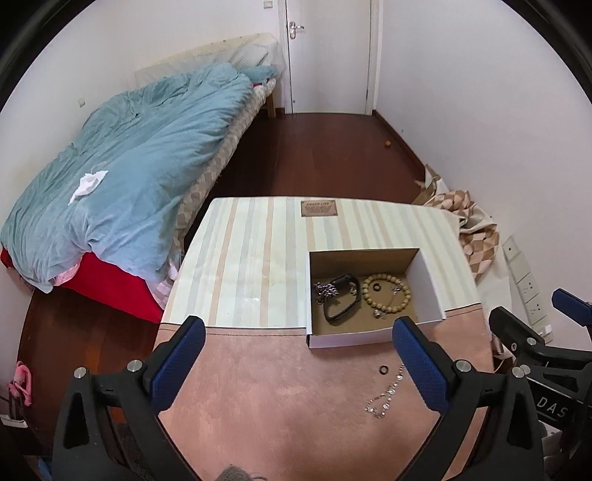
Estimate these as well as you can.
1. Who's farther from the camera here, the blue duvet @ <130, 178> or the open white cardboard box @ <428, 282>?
The blue duvet, it's more distant.
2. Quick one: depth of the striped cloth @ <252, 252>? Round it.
I'd say 41 cm.
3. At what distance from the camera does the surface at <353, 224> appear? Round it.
It's roughly 44 cm from the lens.
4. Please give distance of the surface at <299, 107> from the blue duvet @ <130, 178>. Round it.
About 220 cm, straight-line.
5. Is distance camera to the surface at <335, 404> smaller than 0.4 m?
yes
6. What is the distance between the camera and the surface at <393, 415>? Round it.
23 cm from the camera.
